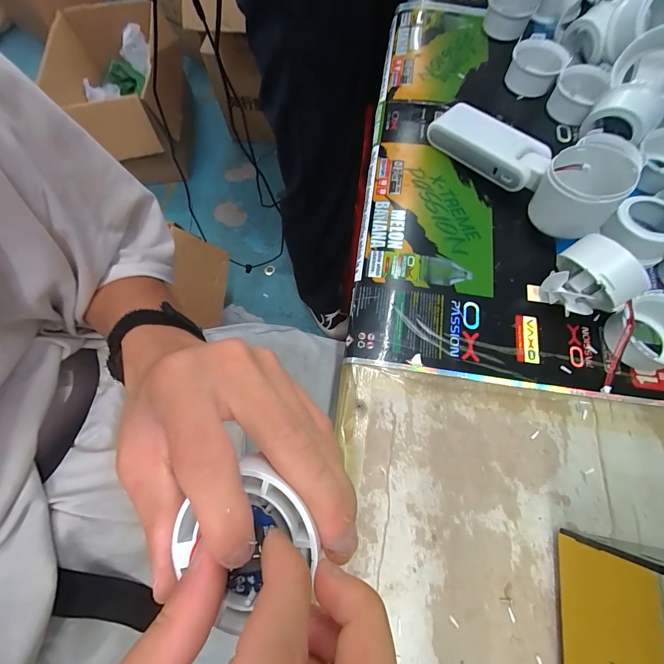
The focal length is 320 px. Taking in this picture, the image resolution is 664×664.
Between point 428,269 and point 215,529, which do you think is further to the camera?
point 428,269

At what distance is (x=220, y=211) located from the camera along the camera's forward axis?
1228mm

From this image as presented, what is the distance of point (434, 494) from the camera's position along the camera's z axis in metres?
0.211

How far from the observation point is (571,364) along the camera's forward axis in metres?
0.238

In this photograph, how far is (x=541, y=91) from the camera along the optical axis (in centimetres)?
32.8

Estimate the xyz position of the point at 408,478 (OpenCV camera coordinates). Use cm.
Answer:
(5.2, 10.0, 21.5)

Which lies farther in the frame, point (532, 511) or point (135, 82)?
point (135, 82)

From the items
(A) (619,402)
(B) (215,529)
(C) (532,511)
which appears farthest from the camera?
(A) (619,402)

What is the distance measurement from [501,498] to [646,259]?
0.725 ft

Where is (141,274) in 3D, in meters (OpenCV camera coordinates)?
(-0.165, -0.050, 0.274)

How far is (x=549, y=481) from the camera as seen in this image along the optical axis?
0.692ft

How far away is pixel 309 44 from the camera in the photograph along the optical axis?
0.495 meters

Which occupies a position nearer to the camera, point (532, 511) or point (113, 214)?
point (532, 511)

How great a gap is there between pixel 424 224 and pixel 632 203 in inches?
6.29

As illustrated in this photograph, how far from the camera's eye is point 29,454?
0.236 metres

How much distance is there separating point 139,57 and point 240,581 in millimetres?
1705

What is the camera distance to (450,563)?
19.7 cm

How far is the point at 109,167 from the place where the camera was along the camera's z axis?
251 millimetres

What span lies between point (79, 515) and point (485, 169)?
44.6cm

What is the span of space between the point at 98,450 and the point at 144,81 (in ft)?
5.089

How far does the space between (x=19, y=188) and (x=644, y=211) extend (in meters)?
0.434

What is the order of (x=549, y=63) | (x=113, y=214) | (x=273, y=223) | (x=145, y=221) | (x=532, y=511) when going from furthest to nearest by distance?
1. (x=273, y=223)
2. (x=549, y=63)
3. (x=145, y=221)
4. (x=113, y=214)
5. (x=532, y=511)

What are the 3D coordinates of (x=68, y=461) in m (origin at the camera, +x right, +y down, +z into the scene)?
(-0.218, 0.107, 0.262)
